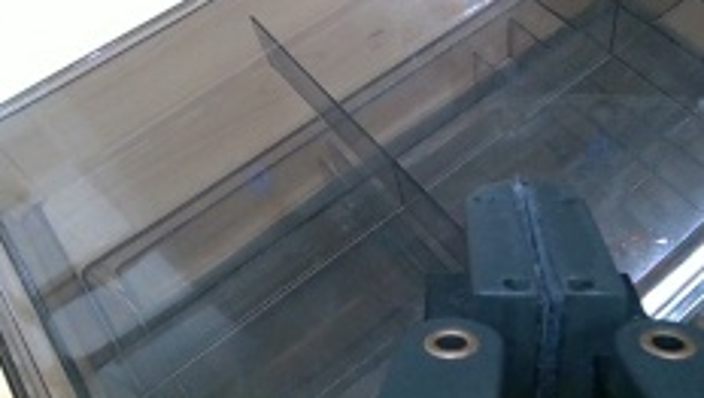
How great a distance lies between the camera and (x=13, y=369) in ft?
0.41

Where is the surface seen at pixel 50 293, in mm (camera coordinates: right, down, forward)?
(-58, 18, 137)

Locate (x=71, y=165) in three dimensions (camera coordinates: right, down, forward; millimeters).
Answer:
(-68, -8, 175)

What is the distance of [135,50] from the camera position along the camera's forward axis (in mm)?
165

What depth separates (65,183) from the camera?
17.7 cm

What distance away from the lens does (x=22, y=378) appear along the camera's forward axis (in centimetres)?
12.3

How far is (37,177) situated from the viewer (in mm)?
172

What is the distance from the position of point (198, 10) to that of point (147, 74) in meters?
0.02

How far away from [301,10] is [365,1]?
21 millimetres

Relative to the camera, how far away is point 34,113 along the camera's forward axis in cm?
16.2

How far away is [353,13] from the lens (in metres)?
0.19

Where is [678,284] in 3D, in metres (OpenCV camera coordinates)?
(0.055, 0.015, 0.105)

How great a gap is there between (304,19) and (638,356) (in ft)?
0.47

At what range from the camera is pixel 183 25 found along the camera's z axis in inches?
6.63

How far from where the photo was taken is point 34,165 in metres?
0.17
